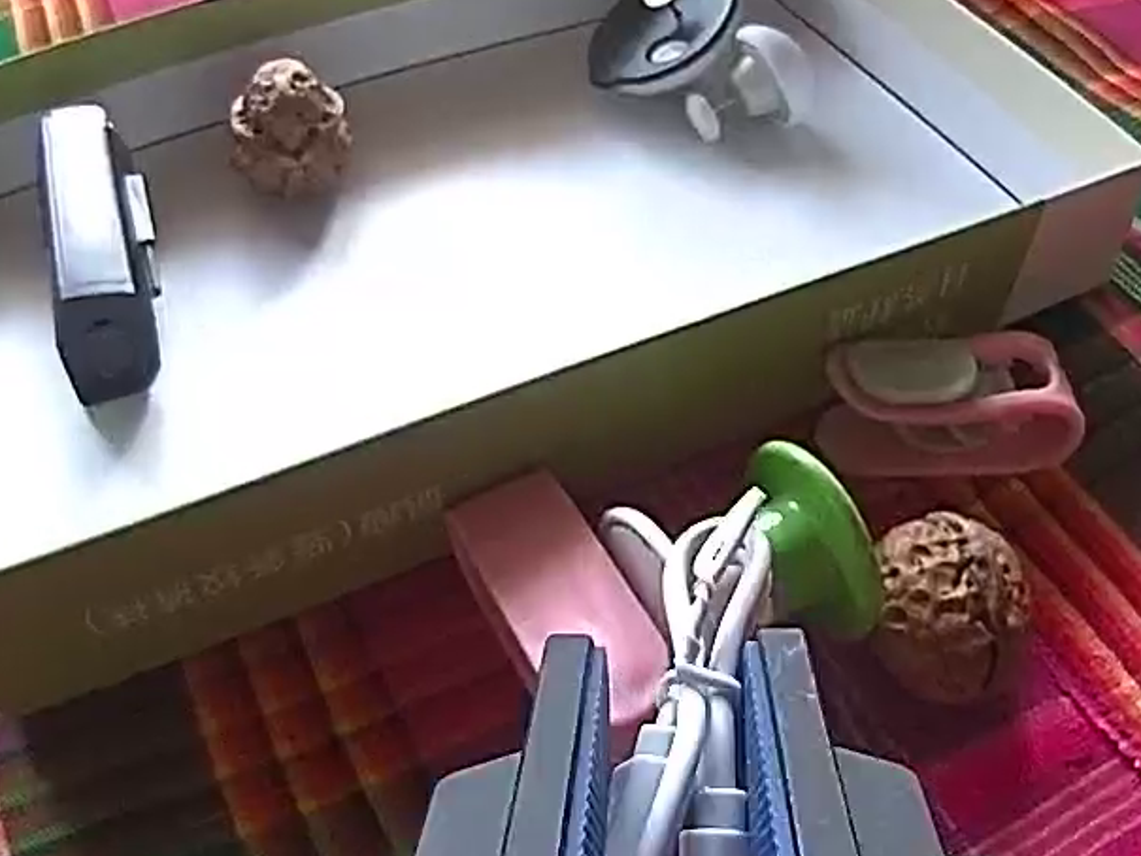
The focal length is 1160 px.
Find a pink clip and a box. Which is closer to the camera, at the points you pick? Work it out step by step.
Pink clip: at (987, 404), depth: about 19.5 cm
Box: at (536, 276), depth: about 23.7 cm
Depths: 19.5 < 23.7
Closer: pink clip
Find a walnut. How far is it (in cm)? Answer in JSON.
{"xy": [955, 608], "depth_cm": 16.4}
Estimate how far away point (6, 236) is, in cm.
23.4
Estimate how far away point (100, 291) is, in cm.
18.9
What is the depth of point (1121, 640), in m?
0.186
